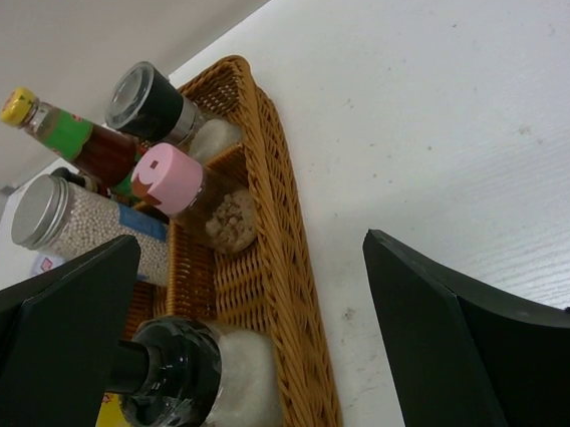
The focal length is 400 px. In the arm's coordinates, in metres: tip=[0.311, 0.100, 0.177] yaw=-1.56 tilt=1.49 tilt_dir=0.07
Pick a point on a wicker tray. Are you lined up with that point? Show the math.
Wicker tray: pixel (223, 292)
Going straight down, the gripper lands at: (405, 328)
Offset right in the picture ≈ -0.147 m
Offset up in the picture ≈ 0.055 m
Picture right, in the arm's axes = (cos(yaw), sin(yaw)) = (cos(-1.56), sin(-1.56)) = (0.011, -1.000)
Picture up, in the arm's axes = (-sin(yaw), cos(yaw)) = (1.000, 0.011)
Move = offset right * picture right + offset up * picture up = -0.147 * (0.011, -1.000) + 0.055 * (1.000, 0.011) = (0.053, 0.148) m
Target = tip + move = (0.311, 0.100) + (0.053, 0.148) = (0.364, 0.248) m
Length of the move = sqrt(0.053^2 + 0.148^2) = 0.157 m
Lined up (within 0.02 m)? 0.157 >= 0.02, so no
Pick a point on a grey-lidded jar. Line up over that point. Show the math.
Grey-lidded jar: pixel (147, 108)
Going straight down, the gripper lands at: (405, 328)
Offset right in the picture ≈ -0.117 m
Offset up in the picture ≈ 0.159 m
Picture right, in the arm's axes = (cos(yaw), sin(yaw)) = (cos(-1.56), sin(-1.56)) = (0.011, -1.000)
Picture up, in the arm's axes = (-sin(yaw), cos(yaw)) = (1.000, 0.011)
Move = offset right * picture right + offset up * picture up = -0.117 * (0.011, -1.000) + 0.159 * (1.000, 0.011) = (0.158, 0.119) m
Target = tip + move = (0.311, 0.100) + (0.158, 0.119) = (0.469, 0.219) m
Length of the move = sqrt(0.158^2 + 0.119^2) = 0.198 m
Lined up to begin with (within 0.02 m)? 0.198 >= 0.02, so no
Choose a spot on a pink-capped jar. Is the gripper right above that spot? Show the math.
Pink-capped jar: pixel (212, 205)
Going straight down, the gripper lands at: (405, 328)
Offset right in the picture ≈ -0.110 m
Offset up in the picture ≈ 0.101 m
Picture right, in the arm's axes = (cos(yaw), sin(yaw)) = (cos(-1.56), sin(-1.56)) = (0.011, -1.000)
Picture up, in the arm's axes = (-sin(yaw), cos(yaw)) = (1.000, 0.011)
Move = offset right * picture right + offset up * picture up = -0.110 * (0.011, -1.000) + 0.101 * (1.000, 0.011) = (0.100, 0.111) m
Target = tip + move = (0.311, 0.100) + (0.100, 0.111) = (0.411, 0.211) m
Length of the move = sqrt(0.100^2 + 0.111^2) = 0.149 m
Lined up (within 0.02 m)? 0.149 >= 0.02, so no
